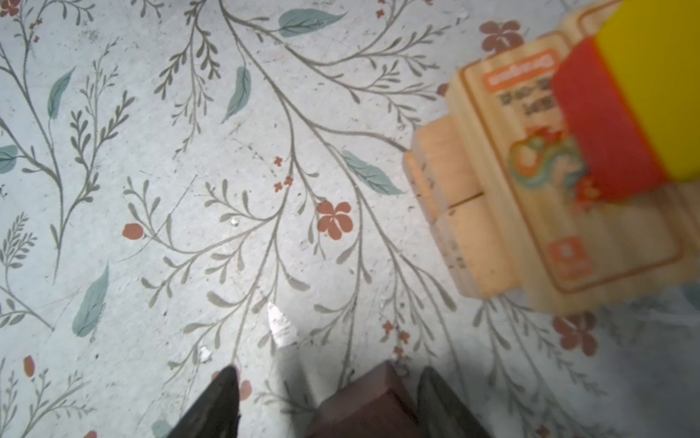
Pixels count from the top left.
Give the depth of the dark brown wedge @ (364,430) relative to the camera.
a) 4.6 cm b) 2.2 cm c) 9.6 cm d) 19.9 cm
c
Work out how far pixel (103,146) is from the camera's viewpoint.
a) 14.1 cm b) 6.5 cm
a
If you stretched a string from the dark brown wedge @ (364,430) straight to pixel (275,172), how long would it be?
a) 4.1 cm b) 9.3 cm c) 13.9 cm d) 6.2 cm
b
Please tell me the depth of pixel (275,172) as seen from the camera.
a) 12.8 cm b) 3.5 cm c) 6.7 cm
a
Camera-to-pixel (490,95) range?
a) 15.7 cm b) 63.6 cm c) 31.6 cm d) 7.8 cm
d
